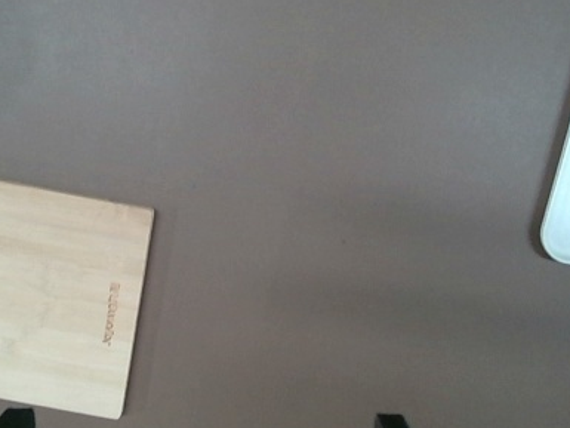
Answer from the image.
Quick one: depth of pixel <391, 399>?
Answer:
64.7 centimeters.
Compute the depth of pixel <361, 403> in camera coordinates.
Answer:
64.5 centimeters.
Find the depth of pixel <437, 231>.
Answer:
61.9 centimeters.
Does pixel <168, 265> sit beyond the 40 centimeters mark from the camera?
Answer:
Yes.
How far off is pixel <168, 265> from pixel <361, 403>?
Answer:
26.6 centimeters.
